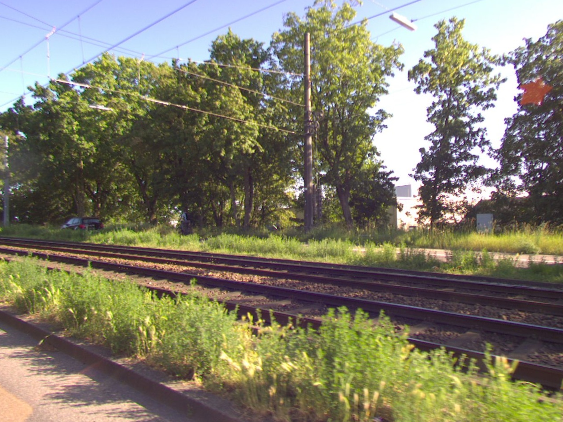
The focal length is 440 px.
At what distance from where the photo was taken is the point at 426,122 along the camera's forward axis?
2734 cm

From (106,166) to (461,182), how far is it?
3835 centimetres

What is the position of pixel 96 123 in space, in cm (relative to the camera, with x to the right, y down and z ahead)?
(-1670, -776, 4194)

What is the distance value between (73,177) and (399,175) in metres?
31.3

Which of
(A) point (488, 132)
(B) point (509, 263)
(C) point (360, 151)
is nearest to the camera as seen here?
(B) point (509, 263)

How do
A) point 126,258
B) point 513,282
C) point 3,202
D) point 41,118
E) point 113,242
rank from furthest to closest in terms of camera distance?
point 3,202
point 41,118
point 113,242
point 126,258
point 513,282

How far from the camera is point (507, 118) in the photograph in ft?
97.4

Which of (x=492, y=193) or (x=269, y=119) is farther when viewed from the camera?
(x=492, y=193)

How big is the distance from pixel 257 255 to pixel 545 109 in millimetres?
19296

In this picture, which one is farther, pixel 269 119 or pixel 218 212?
pixel 218 212

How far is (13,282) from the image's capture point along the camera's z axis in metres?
7.87

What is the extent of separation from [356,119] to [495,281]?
1948 centimetres

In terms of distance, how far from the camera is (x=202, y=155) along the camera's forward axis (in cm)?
2491

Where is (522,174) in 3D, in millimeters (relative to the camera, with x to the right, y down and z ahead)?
(15707, -2319, 27465)

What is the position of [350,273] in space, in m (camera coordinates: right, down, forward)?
(1.67, 1.47, 10.59)

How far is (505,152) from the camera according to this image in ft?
86.3

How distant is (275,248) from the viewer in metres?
14.6

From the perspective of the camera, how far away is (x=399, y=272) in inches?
411

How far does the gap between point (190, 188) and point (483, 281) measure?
24.0 m

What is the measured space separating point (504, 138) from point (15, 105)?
43.2 meters

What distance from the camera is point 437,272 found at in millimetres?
9820

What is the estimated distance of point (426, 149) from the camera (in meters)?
26.9
